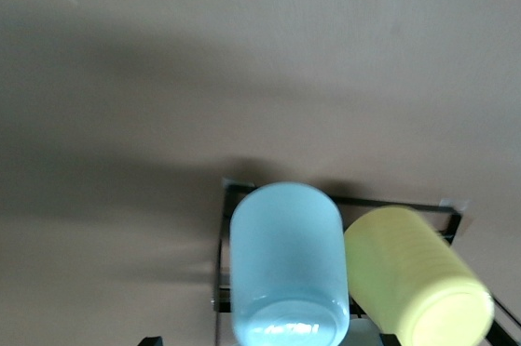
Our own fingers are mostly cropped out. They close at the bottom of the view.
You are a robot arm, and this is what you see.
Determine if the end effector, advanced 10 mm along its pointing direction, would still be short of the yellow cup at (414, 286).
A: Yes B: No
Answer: A
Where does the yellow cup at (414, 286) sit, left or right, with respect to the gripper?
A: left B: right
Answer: B
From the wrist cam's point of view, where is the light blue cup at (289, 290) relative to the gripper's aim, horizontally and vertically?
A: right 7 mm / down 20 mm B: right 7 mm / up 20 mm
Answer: B
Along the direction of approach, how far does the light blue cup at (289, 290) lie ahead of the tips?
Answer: 13 mm
